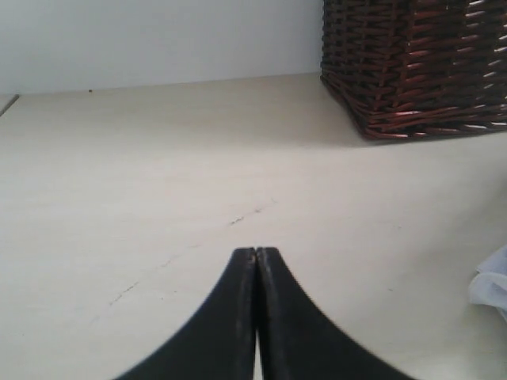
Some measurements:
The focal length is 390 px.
1. What distance along the pointing axis separates the jaws from the white cloth near column 488, row 286? A rough figure will do.
Roughly 0.15 meters
2. What's the distance to the basket near column 416, row 67 from the camera position? A rough figure will do.
Roughly 0.42 meters
3. distance left right from fingers to the white cloth near column 488, row 286? A rough figure will do.
Right by 0.18 meters
4. To point the jaws dead-on at the basket near column 416, row 67, how much should they move horizontally and vertically in the gripper frame? A rough figure will do.
Right by 0.17 meters and up by 0.03 meters
